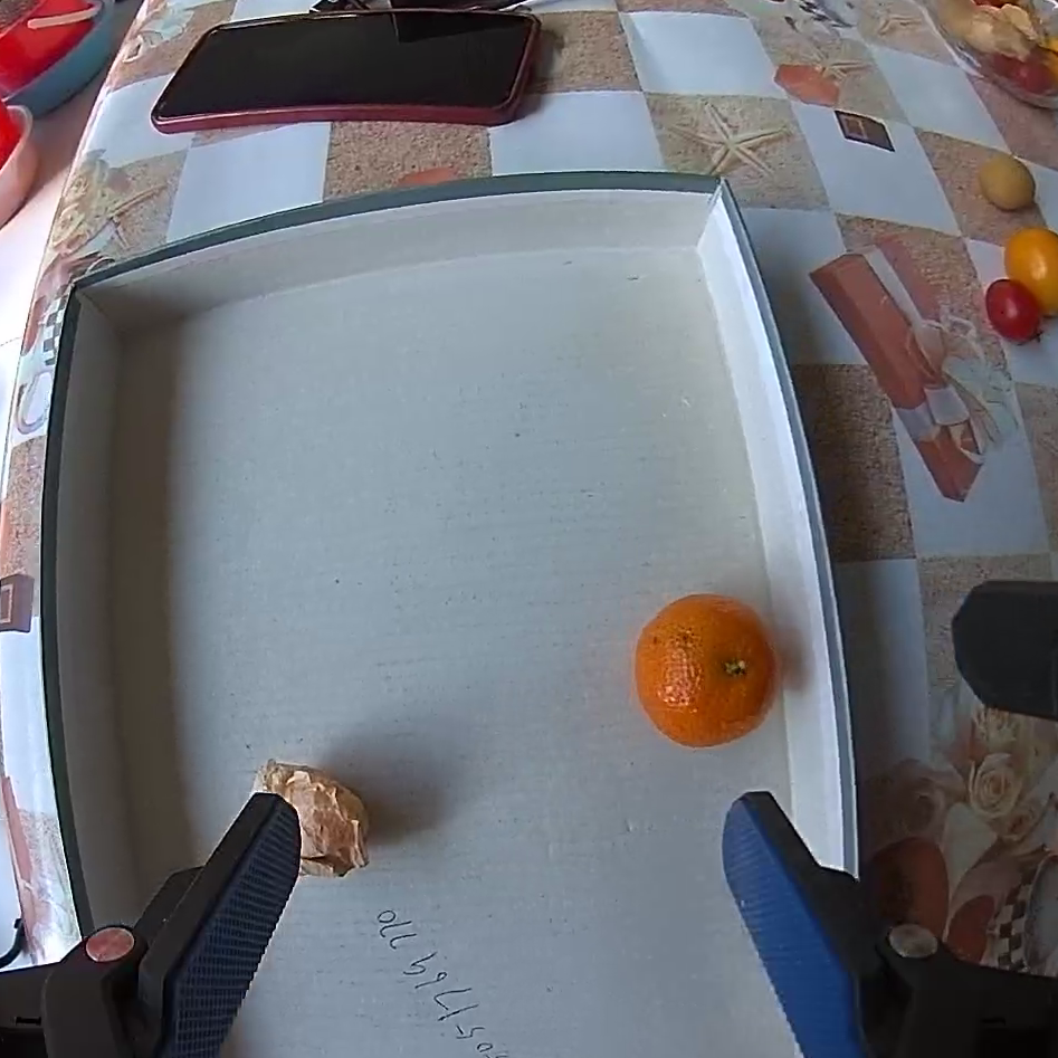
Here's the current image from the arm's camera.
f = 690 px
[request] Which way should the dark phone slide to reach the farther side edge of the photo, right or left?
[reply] Right
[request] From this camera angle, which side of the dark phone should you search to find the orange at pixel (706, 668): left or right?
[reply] Right
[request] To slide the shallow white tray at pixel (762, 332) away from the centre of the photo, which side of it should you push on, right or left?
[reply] Left
